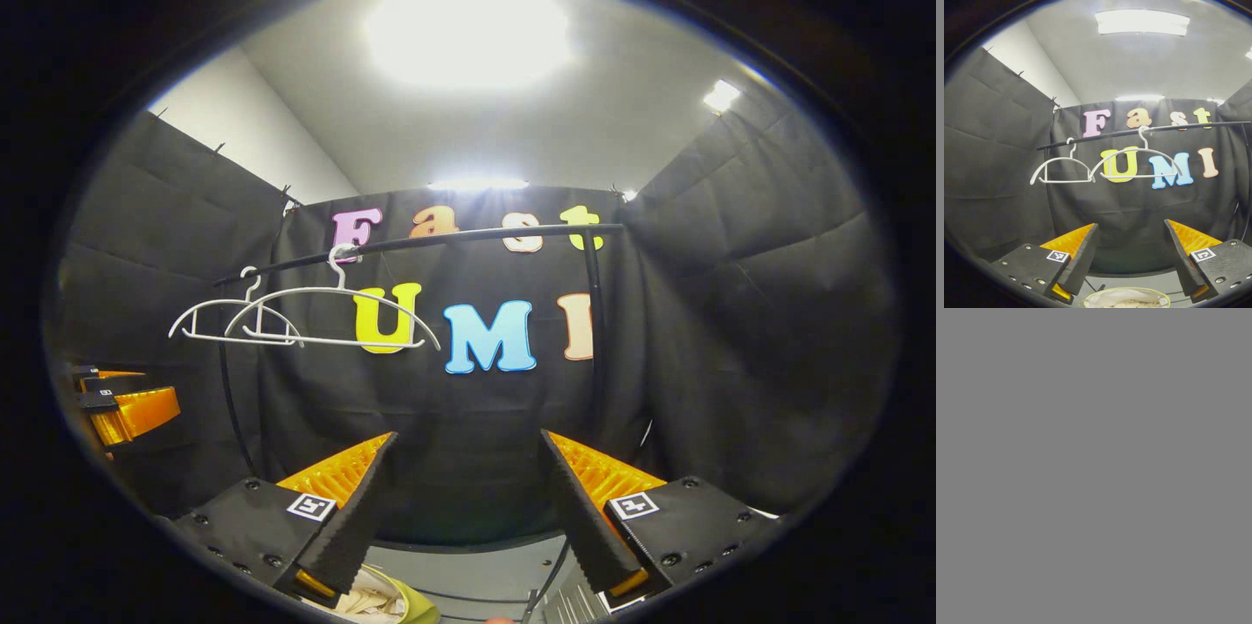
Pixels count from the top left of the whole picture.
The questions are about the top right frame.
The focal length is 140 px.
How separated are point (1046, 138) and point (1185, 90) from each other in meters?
2.80

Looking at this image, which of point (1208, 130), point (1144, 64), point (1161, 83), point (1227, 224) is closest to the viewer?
point (1227, 224)

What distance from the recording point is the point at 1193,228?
681 mm

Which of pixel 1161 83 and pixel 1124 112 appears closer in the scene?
pixel 1124 112

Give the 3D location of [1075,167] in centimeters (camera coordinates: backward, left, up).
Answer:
(-119.3, 20.1, -13.2)

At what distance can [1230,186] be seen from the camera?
0.67m

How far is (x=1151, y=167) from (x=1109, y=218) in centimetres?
57.9

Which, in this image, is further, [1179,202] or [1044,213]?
[1044,213]

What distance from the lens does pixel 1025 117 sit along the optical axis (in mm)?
1103

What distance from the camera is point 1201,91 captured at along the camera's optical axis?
1.99 m

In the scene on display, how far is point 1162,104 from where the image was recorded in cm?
122.9

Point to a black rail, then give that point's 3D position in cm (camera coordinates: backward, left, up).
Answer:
[1175, 127], at (-45.4, -29.2, 12.0)

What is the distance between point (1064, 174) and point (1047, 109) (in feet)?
2.93

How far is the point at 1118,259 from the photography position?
73.1cm

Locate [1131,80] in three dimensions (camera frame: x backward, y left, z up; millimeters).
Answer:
(-2343, -588, 1694)

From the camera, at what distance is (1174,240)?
0.10 meters

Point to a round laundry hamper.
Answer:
[1125, 298]

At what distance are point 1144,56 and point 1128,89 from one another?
0.99 m

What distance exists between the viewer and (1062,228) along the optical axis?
1.00 m
